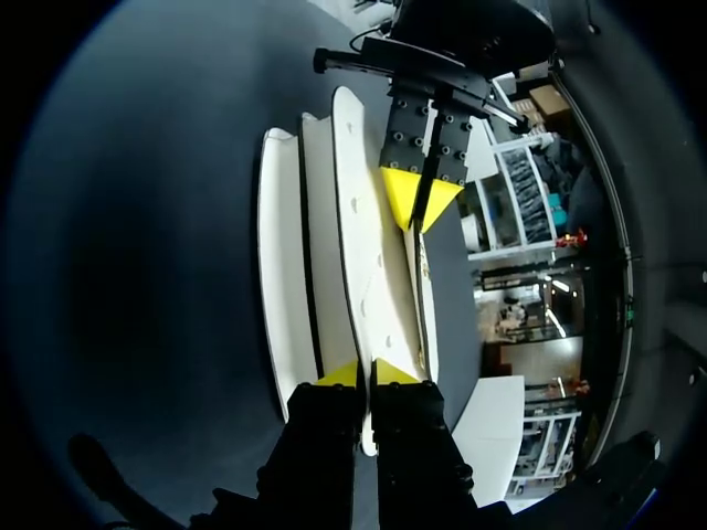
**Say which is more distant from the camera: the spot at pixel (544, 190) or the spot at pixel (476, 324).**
spot at pixel (544, 190)

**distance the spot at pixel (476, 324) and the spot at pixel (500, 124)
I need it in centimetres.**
287.3

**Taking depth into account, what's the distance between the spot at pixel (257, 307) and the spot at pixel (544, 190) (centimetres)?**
272.2

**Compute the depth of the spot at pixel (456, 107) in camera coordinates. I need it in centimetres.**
11.6

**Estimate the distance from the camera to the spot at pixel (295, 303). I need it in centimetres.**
12.7

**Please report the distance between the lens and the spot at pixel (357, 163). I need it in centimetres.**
12.1

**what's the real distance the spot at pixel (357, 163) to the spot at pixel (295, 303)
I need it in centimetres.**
8.6

